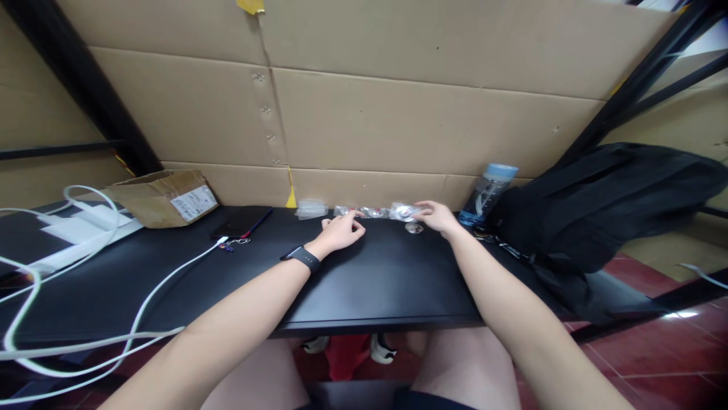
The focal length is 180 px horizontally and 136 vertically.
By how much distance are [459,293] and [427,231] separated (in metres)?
0.212

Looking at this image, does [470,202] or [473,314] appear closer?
[473,314]

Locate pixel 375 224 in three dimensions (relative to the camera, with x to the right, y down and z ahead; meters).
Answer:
(0.011, 0.082, 0.521)

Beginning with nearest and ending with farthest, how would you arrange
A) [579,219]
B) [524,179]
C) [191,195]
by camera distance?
[579,219] → [191,195] → [524,179]

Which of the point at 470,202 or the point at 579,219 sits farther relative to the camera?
the point at 470,202

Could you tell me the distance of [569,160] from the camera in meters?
0.487

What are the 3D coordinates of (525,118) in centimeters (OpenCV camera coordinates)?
(39.7, -28.6, 46.0)

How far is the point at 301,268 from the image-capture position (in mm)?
286

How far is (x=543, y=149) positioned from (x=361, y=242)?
62.4cm

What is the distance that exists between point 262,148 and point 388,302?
1.736 feet

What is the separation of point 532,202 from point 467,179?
0.182 m

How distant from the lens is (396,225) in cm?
52.9

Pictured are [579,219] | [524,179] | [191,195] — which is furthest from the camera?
[524,179]

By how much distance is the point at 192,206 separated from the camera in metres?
0.448

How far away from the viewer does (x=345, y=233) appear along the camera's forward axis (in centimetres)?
37.7

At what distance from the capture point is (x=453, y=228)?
1.266 feet

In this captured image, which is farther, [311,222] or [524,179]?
[524,179]

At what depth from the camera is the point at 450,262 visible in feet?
1.425

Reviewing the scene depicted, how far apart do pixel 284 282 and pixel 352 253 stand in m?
0.179

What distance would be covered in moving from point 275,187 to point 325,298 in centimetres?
40.4

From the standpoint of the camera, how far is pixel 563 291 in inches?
13.61

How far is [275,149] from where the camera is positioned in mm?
455

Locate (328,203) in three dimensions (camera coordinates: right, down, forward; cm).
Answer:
(-14.2, 0.2, 58.0)
